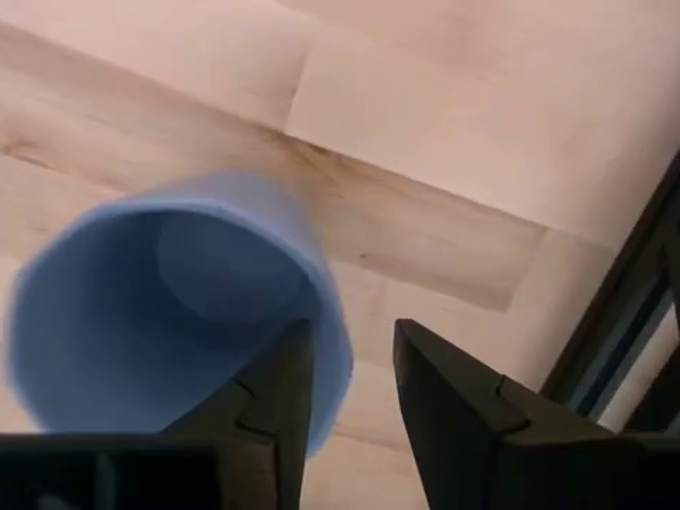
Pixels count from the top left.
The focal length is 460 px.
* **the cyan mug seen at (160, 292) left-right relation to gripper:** left
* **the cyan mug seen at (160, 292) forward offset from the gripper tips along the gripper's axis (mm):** 88
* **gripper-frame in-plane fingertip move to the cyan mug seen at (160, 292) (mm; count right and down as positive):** -79, 30
